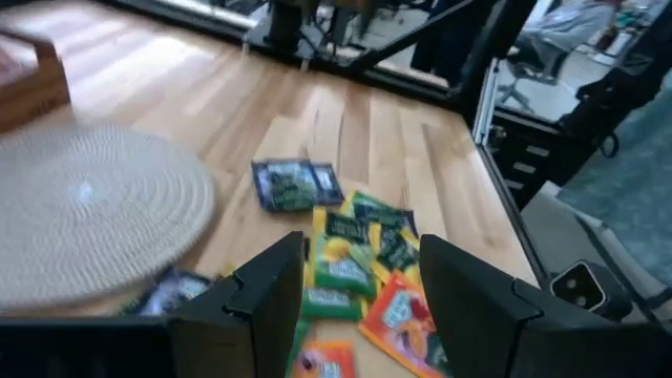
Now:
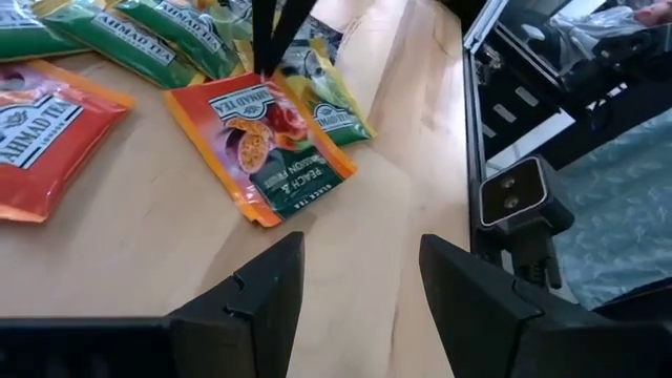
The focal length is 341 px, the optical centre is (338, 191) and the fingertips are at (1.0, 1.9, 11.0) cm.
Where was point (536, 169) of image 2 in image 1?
[587, 273]
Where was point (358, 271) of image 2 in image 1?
out of view
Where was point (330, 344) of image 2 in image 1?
out of view
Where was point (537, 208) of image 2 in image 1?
[602, 307]
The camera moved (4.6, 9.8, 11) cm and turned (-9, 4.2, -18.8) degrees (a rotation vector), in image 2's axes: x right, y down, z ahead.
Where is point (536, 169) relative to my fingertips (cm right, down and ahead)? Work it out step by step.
Match in image 1: (587, 273)
Lens distortion: small
Corrected for the turn = (587, 273) rotated by (9, -4.2, 18.8) degrees = (515, 282)
Parallax in y = 282 - 169 = 113 px
Pixels from centre = 282 - 191 = 91 px
Depth = (focal length × move down - pixels from centre × move ahead) / parallax = (341 × 9.8 - 91 × 11) / 113 = (3341.8 - 1001) / 113 = 2340.8 / 113 = 20.7 cm
Right of the camera = (x - centre x) × depth / focal length = (536 - 338) × 20.7 / 341 = 12.0 cm
Down from the camera = (y - centre y) × depth / focal length = (169 - 191) × 20.7 / 341 = -1.3 cm
Offset = (right, down, depth) - fingertips = (12.0, -1.3, 20.7) - (1.0, 1.9, 11.0) = (11.0, -3.2, 9.7) cm
Between the fingers? no
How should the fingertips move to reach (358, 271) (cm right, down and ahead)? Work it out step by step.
Match in image 1: out of view, so can't triangulate
Depth by eye ≈ 15.6 cm
Right of the camera = (x - centre x) × depth / focal length = (358 - 338) × 15.6 / 341 = 0.9 cm
Down from the camera = (y - centre y) × depth / focal length = (271 - 191) × 15.6 / 341 = 3.7 cm
Offset = (right, down, depth) - fingertips = (0.9, 3.7, 15.6) - (1.0, 1.9, 11.0) = (-0.1, 1.8, 4.6) cm
Between the fingers? no
